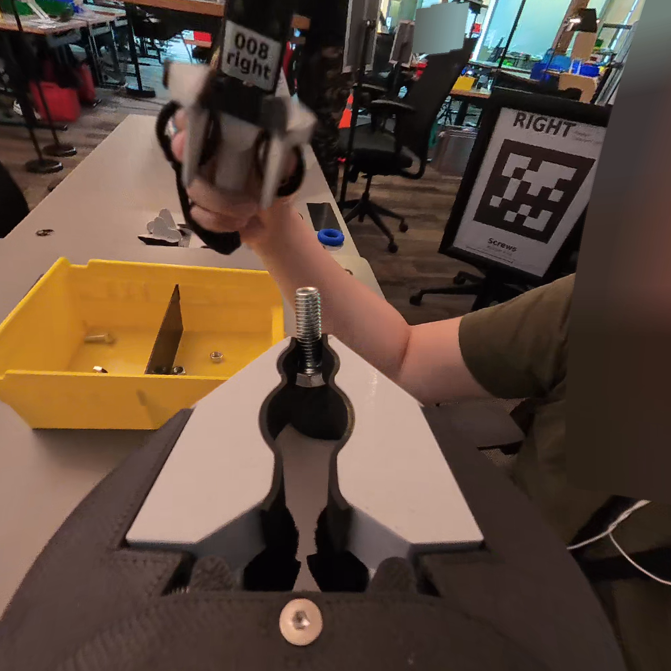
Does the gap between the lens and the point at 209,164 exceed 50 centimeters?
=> no
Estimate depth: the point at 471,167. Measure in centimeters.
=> Somewhere near 76 centimeters.
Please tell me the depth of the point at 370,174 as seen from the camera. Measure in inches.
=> 90 inches from the camera.
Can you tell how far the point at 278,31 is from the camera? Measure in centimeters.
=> Roughly 27 centimeters.
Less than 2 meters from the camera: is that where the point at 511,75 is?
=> no
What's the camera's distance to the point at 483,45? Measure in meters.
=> Maybe 5.58 meters.
